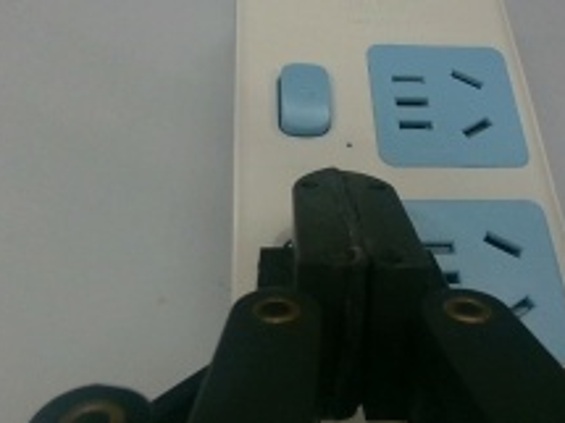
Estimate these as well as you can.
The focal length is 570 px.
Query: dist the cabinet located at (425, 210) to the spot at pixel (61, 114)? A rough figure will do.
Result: I'd need a view that shows the cabinet, and this one doesn't.
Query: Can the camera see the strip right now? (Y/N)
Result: Y
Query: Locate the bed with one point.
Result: I can't spot any bed.
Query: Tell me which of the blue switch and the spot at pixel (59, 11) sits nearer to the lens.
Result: Between the blue switch and the spot at pixel (59, 11), the one closer to the camera is the blue switch.
